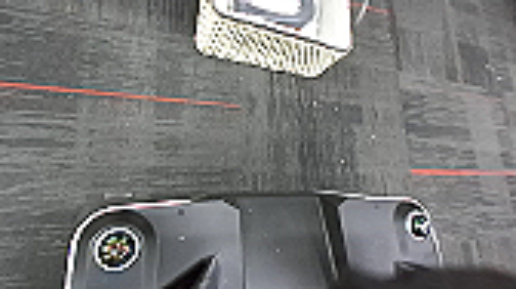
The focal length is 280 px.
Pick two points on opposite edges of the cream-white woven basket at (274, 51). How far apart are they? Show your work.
True size ≈ 37.0 cm
Edges: (199, 24), (320, 69)
Size in the image = √((320 − 199)² + (69 − 24)²) = 129 px
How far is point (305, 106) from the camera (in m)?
0.86
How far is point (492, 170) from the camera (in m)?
1.14
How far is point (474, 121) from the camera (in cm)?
116.3
